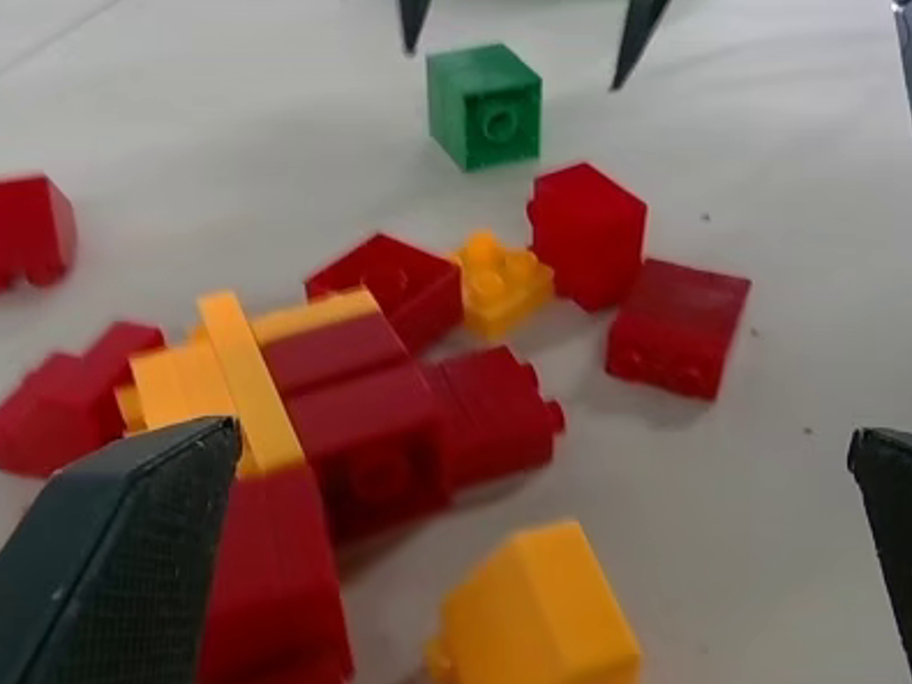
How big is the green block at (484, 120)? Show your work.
Actual size ≈ 4.6 cm
Opposite edges: (484, 47), (484, 167)
Apparent size = 167 − 47 = 120 px
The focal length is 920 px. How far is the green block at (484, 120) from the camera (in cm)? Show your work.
Depth = focal length × actual size / apparent size = 920 × 4.6 / 120 = 35.3 cm
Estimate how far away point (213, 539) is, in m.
0.094
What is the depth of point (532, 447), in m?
0.215
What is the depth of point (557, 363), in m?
0.255
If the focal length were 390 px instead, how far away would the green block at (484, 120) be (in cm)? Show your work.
Depth = focal length × actual size / apparent size = 390 × 4.6 / 120 = 14.9 cm
